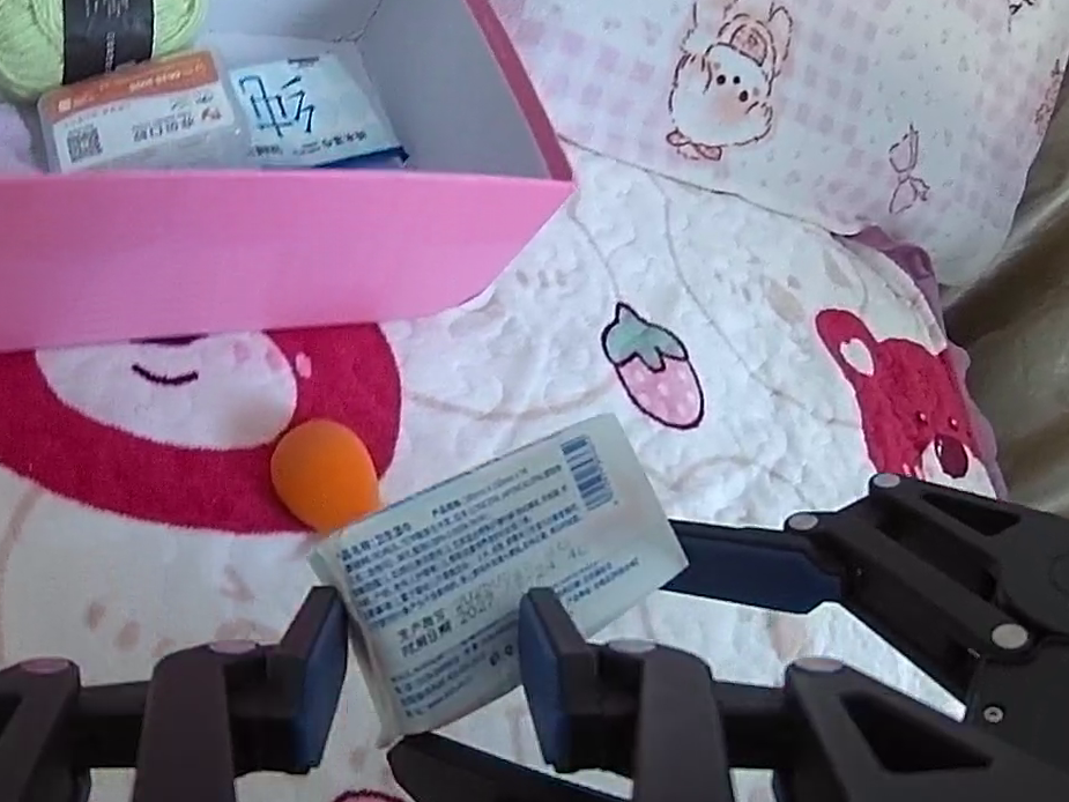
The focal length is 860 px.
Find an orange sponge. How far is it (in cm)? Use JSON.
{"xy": [321, 474], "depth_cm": 33.8}
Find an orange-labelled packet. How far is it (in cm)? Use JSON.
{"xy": [146, 127], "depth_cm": 34.7}
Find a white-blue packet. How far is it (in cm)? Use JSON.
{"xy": [313, 110], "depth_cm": 43.4}
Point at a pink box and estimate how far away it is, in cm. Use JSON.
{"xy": [215, 264], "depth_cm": 32.2}
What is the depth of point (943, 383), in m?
0.626
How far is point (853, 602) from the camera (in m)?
0.169
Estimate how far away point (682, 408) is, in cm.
47.5
